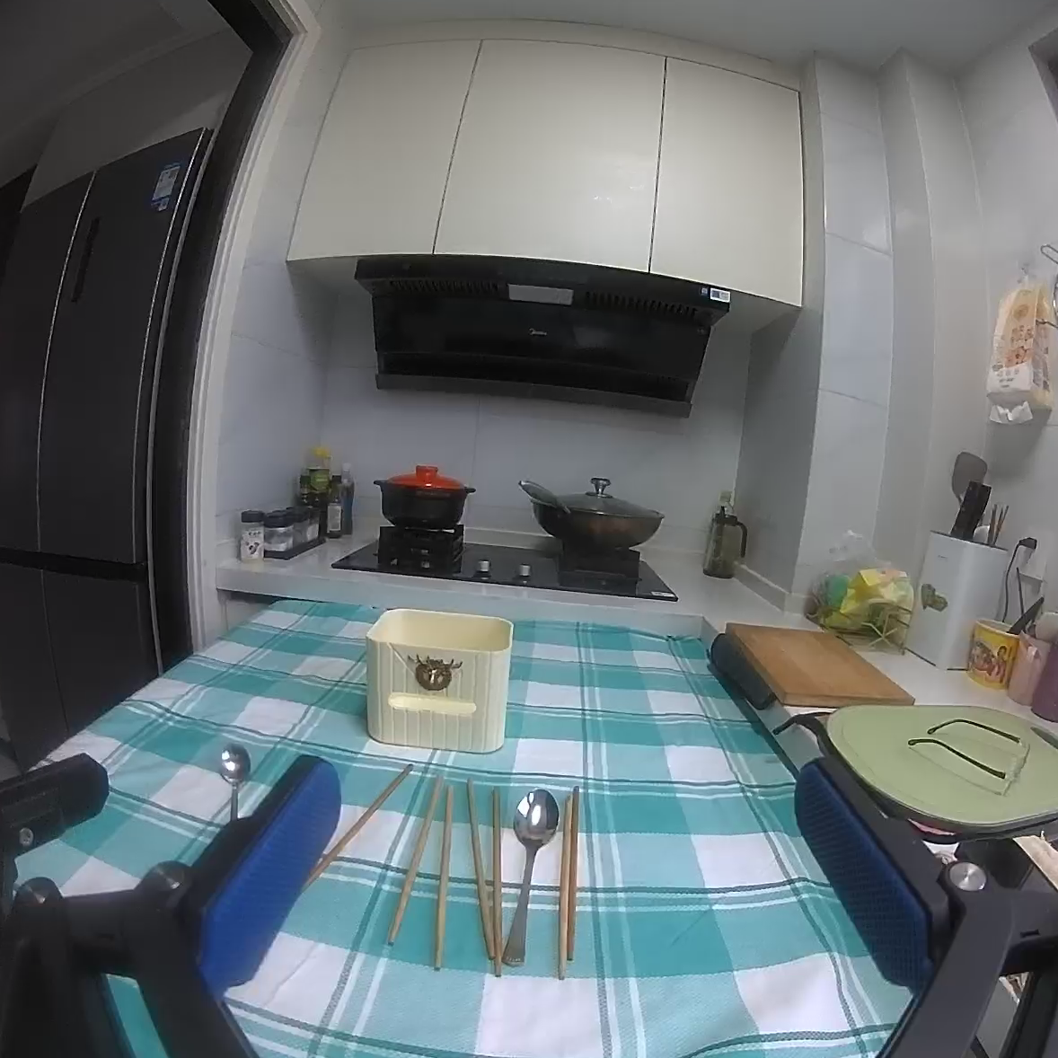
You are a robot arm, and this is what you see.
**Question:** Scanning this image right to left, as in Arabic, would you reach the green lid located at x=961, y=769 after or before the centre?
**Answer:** Before.

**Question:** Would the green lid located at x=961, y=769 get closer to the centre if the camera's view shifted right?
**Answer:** Yes.

